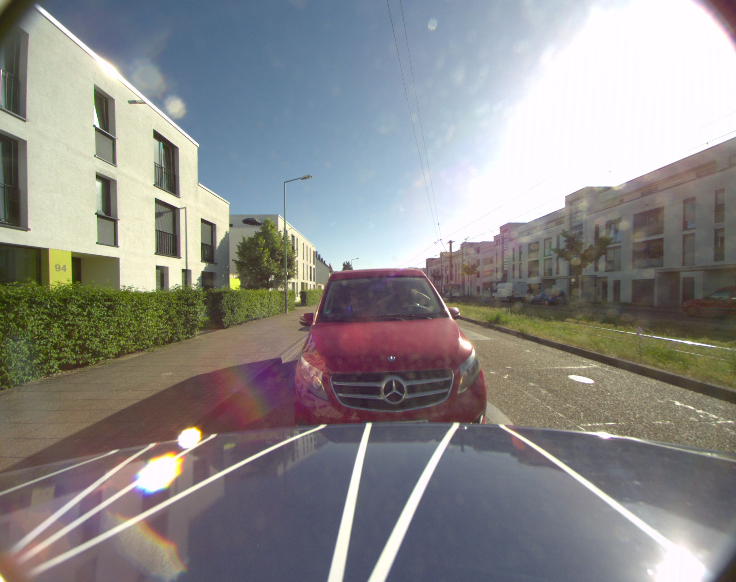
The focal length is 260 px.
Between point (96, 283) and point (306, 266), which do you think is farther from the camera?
point (306, 266)

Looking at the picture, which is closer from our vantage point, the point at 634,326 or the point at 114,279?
the point at 114,279

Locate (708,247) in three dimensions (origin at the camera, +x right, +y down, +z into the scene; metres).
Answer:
(25.16, -3.40, 19.21)

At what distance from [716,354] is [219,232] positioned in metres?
20.4

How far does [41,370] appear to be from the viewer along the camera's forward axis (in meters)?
4.16

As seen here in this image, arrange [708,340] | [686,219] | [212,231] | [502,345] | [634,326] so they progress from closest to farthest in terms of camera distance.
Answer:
[502,345] < [708,340] < [634,326] < [212,231] < [686,219]

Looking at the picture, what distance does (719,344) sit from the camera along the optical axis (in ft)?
24.6

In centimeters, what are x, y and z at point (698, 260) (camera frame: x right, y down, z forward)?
(2515, -255, 1976)

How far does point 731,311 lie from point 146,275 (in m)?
26.8

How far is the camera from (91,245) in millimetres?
8291

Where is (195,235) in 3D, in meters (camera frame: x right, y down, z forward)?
(-8.97, -3.00, 13.35)

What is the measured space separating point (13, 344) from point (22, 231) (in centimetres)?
528

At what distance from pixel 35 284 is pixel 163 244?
15.7 ft

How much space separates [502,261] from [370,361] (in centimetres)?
5208

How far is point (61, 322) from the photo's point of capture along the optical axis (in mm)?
4368

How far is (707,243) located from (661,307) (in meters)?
5.56

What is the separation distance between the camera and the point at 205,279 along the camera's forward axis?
572 inches

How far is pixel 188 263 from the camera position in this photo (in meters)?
12.8

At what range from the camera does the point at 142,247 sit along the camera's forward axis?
33.5 ft

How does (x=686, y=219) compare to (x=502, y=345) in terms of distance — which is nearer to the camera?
(x=502, y=345)

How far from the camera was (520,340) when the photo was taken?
25.2ft

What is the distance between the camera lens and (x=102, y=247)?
8714 millimetres

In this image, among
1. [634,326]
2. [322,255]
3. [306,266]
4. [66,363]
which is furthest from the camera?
[322,255]
